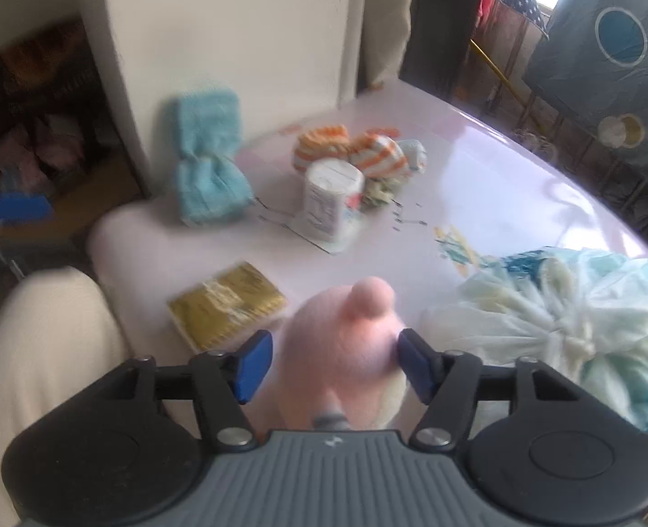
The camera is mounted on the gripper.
The estimated depth of the pink table seen at (487, 176) from the camera is 15.0 in.
The depth of the white wall seen at (238, 50) is 14.2 in.
For pixel (367, 9) versus pixel (194, 49), the deeper object is pixel (367, 9).
Seen from the camera, pixel (586, 199) lies at a depth of 14.2 in.
The actual distance between pixel (367, 9) and the pink table seen at (487, 176) is close to 12.8 in.
Of the two, pixel (86, 213) and pixel (293, 260), the one nearest the camera is pixel (293, 260).
